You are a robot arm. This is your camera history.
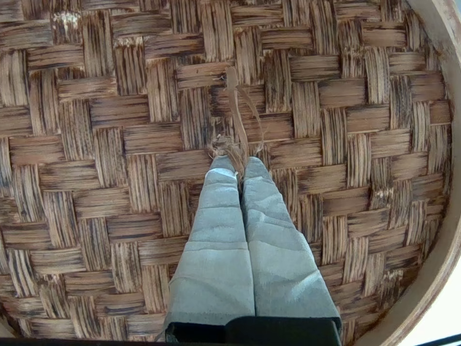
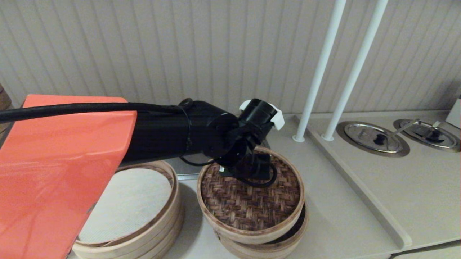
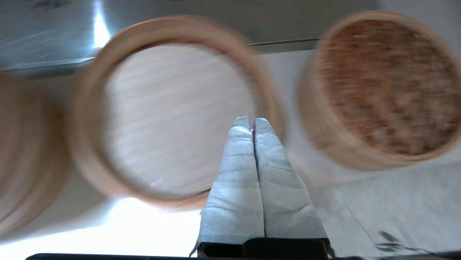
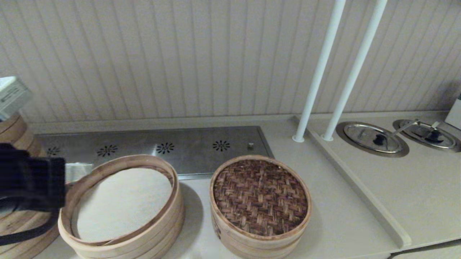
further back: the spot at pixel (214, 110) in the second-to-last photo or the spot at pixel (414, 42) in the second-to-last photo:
The spot at pixel (414, 42) in the second-to-last photo
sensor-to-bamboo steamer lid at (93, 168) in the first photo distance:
15.8 centimetres
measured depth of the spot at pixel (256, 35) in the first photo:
16.5 centimetres
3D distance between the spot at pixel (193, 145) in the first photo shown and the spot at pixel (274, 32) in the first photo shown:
7.3 centimetres
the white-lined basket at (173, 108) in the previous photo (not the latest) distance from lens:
35.4 centimetres
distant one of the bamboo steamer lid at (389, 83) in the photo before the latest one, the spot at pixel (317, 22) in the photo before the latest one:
The spot at pixel (317, 22) in the photo before the latest one
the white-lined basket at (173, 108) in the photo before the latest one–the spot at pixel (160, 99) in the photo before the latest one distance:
2.5 centimetres
